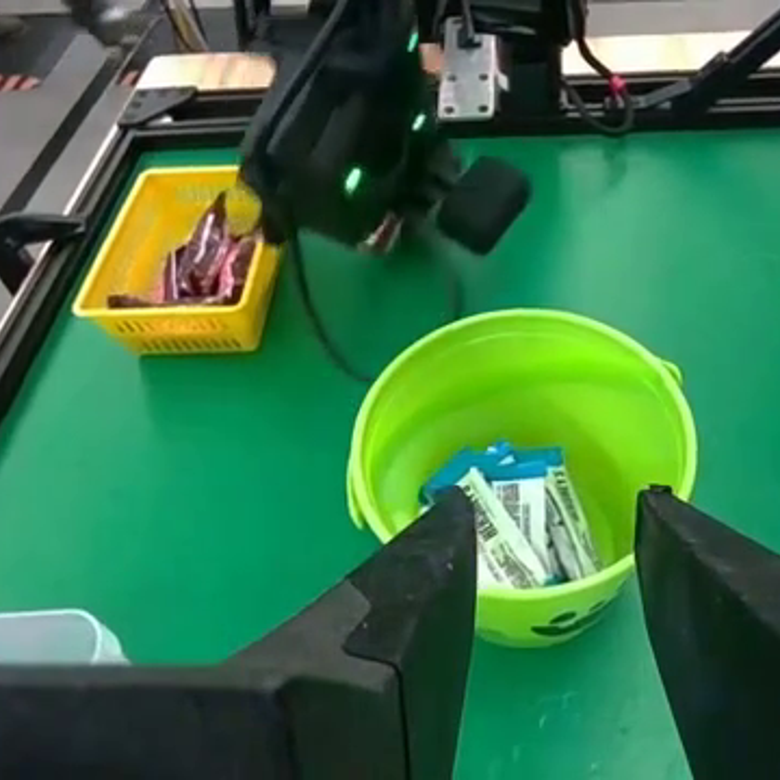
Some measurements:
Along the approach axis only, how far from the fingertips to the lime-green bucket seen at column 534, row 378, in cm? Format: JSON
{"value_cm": 26}

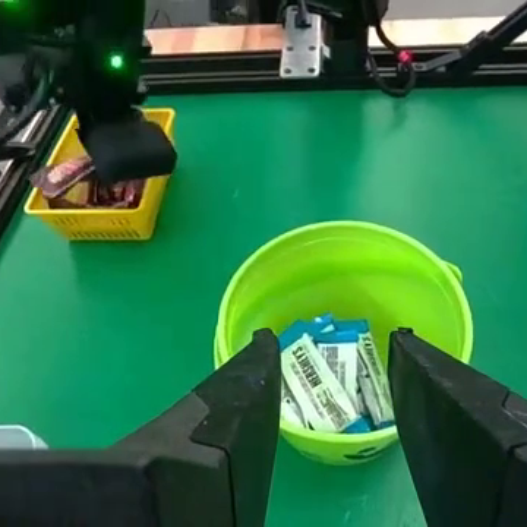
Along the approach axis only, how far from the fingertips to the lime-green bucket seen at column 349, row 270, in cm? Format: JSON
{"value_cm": 23}

